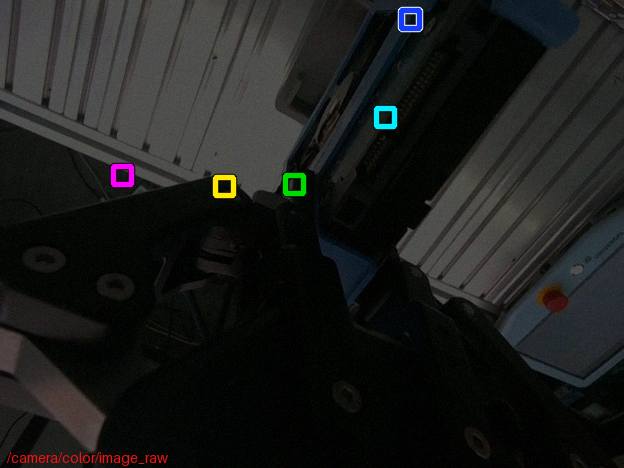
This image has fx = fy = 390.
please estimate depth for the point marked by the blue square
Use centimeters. 13.1
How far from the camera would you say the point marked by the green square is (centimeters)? 15.2
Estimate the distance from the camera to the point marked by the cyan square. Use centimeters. 12.3
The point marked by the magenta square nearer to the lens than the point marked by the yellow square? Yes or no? No.
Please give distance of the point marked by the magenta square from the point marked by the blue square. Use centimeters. 143.9
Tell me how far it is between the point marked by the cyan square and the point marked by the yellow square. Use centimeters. 5.5
